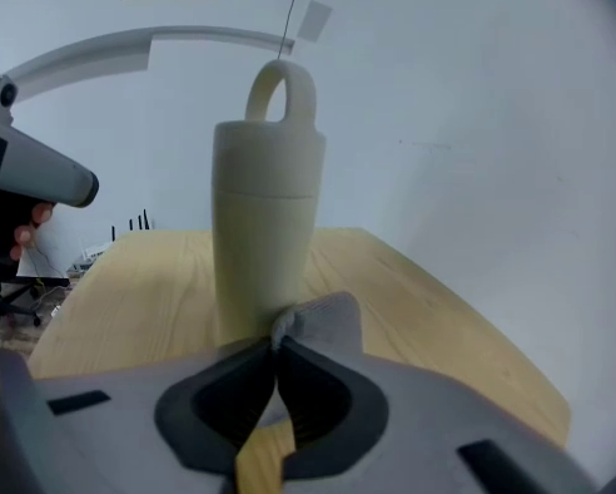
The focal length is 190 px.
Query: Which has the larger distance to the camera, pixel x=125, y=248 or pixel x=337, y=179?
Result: pixel x=337, y=179
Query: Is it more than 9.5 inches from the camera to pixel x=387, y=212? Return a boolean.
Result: True
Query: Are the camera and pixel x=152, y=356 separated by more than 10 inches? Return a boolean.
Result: False
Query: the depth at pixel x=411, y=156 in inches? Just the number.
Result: 15.3
